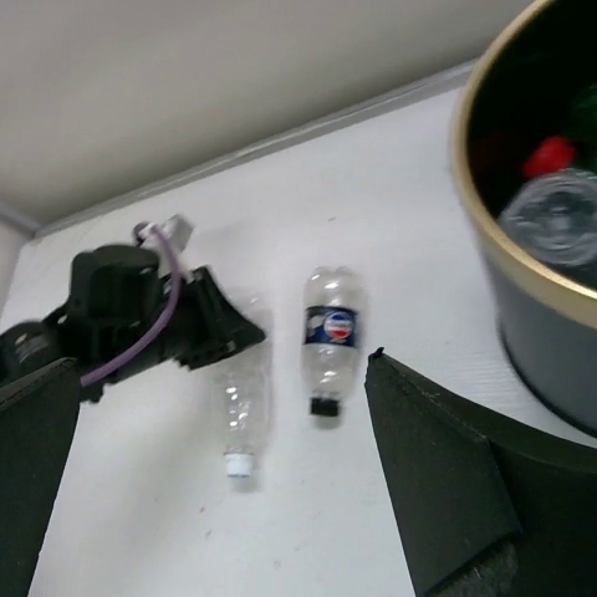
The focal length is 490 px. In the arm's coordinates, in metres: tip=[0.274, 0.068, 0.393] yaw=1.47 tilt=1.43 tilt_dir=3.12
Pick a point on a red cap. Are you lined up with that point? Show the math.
Red cap: at (554, 154)
Where the gripper would land if it went straight down: (464, 507)
Offset right in the image ≈ 0.134 m
Offset up in the image ≈ 0.187 m
Image right, in the arm's axes = (cos(yaw), sin(yaw)) = (cos(1.47), sin(1.47)) = (0.101, 0.995)
Image up, in the arm's axes = (-sin(yaw), cos(yaw)) = (-0.995, 0.101)
Move = offset right × image right + offset up × image up = 0.134 × (0.101, 0.995) + 0.187 × (-0.995, 0.101) = (-0.173, 0.152) m
Goal = tip + move = (0.274, 0.068) + (-0.173, 0.152) = (0.101, 0.220) m
Length of the move = √((-0.173)² + 0.152²) = 0.230 m
Lined up (within 0.02 m)? 0.230 ≥ 0.02, so no
